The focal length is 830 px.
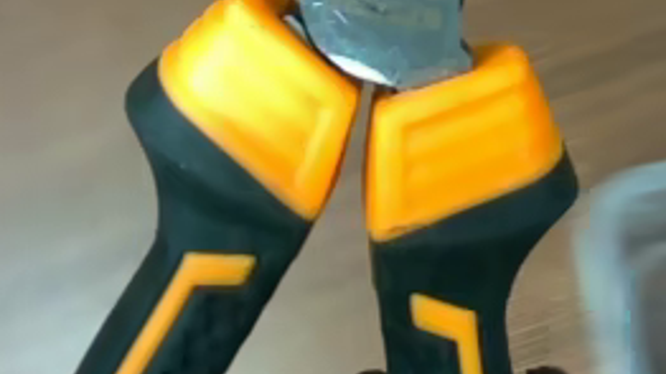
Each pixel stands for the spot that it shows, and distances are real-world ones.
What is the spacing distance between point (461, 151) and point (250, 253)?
0.022 meters

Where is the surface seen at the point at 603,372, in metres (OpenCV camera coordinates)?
(0.108, 0.074, 0.321)

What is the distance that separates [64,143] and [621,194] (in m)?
0.240

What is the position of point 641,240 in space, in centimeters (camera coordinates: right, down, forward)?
(12.6, 2.2, 32.6)

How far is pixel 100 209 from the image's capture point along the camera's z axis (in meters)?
0.373

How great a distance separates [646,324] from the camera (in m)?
0.320

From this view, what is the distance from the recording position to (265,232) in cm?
8.0

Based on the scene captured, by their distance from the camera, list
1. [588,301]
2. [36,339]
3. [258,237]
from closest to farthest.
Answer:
1. [258,237]
2. [588,301]
3. [36,339]

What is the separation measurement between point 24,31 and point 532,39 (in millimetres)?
229

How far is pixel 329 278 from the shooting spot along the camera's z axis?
349 millimetres

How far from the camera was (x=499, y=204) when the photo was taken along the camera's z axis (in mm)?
78

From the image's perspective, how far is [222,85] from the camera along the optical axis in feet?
0.253

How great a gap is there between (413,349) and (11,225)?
33.1 cm

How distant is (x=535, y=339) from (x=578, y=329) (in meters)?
0.018

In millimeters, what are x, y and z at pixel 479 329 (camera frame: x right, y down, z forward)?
(14, 14, 80)

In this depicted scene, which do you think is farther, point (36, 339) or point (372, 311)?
point (36, 339)

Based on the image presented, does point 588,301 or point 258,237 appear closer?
point 258,237

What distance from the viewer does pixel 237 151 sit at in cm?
7.8

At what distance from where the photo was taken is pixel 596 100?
0.339m

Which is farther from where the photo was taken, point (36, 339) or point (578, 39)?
point (36, 339)

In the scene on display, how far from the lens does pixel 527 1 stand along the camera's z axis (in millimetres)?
351

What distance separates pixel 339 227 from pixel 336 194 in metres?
0.014

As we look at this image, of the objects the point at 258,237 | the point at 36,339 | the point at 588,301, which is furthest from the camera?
the point at 36,339
